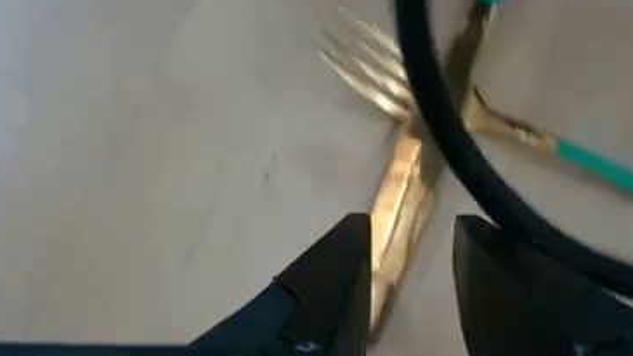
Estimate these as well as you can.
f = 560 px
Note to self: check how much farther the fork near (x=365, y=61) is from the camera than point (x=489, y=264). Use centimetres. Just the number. 13.8
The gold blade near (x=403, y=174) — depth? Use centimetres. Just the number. 20.4
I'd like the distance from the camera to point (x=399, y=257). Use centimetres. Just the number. 19.7
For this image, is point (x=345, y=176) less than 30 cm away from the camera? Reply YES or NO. YES
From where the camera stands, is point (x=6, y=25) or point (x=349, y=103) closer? point (x=349, y=103)
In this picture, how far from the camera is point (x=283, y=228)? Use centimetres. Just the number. 20.6
